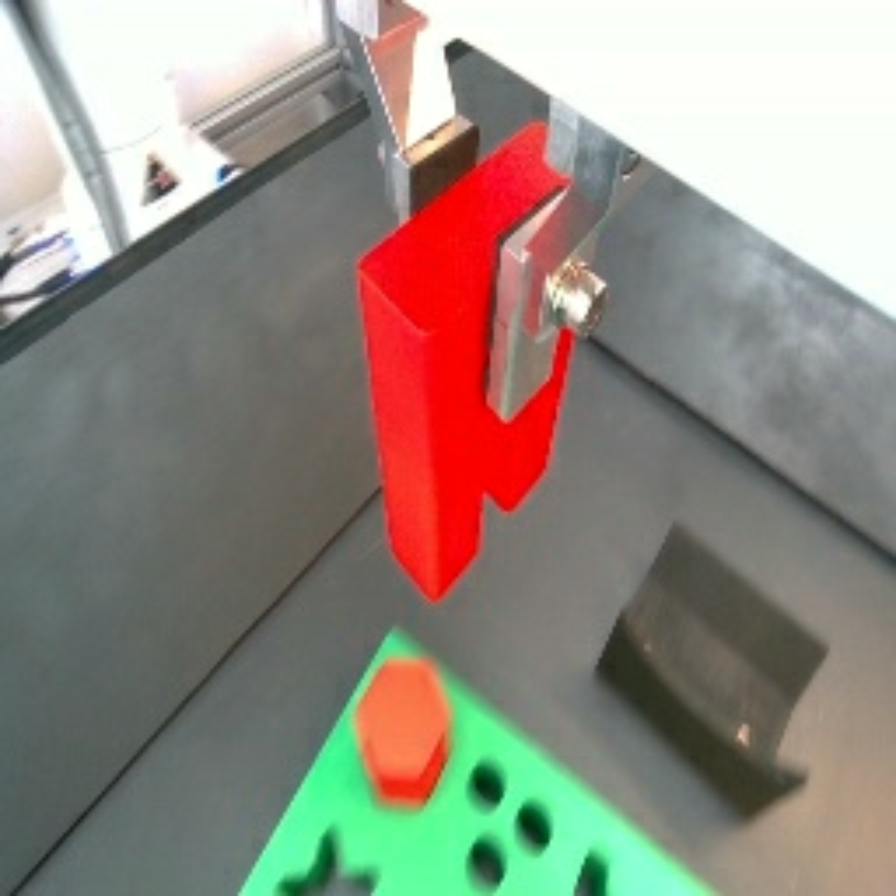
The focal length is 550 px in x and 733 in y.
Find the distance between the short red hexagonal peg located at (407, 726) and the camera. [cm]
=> 29.4 cm
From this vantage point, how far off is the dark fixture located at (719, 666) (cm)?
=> 40.5 cm
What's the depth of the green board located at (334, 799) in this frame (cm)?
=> 32.4 cm
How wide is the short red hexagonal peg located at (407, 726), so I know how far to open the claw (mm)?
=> 47 mm
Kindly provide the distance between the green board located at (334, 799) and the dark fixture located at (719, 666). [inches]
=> 11.2 in
